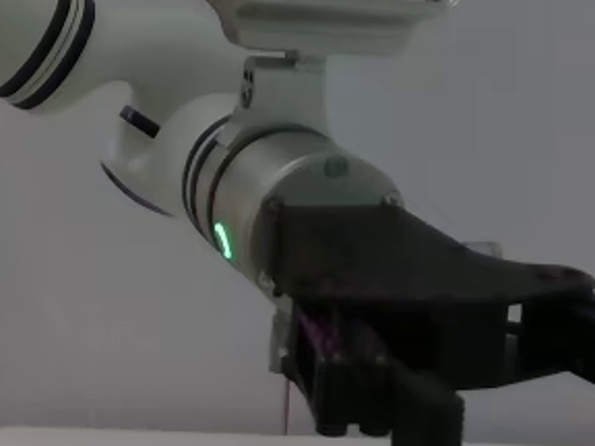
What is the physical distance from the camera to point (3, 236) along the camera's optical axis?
726mm

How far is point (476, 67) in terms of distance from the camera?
29.11 inches

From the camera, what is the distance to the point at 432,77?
2.421 feet

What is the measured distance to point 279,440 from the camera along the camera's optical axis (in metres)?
0.739

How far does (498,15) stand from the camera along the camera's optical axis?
735mm

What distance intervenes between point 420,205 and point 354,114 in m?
0.069

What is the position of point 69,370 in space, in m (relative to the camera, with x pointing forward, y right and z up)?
(0.745, -0.134, -0.086)

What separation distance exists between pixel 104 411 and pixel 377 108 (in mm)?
241

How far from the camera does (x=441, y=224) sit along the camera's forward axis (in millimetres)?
757

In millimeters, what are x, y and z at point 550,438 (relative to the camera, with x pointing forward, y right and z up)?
(791, 157, -133)

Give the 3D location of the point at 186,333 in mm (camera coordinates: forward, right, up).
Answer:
(748, -65, -65)

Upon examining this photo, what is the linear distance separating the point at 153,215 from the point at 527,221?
227 millimetres

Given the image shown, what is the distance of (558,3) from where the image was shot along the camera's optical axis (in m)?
0.738

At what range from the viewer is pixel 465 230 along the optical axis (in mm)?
760

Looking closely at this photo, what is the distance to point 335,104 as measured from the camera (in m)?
0.734
